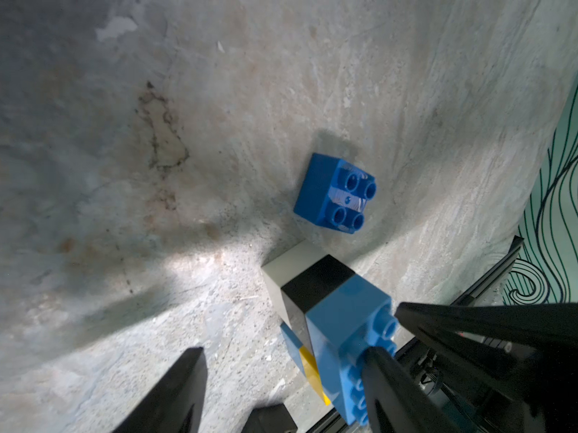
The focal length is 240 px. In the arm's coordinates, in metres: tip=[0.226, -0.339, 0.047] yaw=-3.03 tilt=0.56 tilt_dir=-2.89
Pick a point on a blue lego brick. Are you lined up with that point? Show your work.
Blue lego brick: pixel (338, 188)
Going straight down, the gripper lands at: (241, 296)
Error right in the picture ≈ 0.044 m
Error up in the picture ≈ 0.052 m
Picture right, in the arm's axes = (cos(yaw), sin(yaw)) = (cos(-3.03), sin(-3.03)) = (-0.994, -0.111)
Picture up, in the arm's axes = (-sin(yaw), cos(yaw)) = (0.111, -0.994)
Move = error right * picture right + error up * picture up = 0.044 * (-0.994, -0.111) + 0.052 * (0.111, -0.994) = (-0.038, -0.057) m
Target = tip + move = (0.226, -0.339) + (-0.038, -0.057) = (0.188, -0.396) m
Distance to move = sqrt((-0.038)^2 + (-0.057)^2) = 0.069 m
Lined up (within 0.02 m)? 0.069 >= 0.02, so no
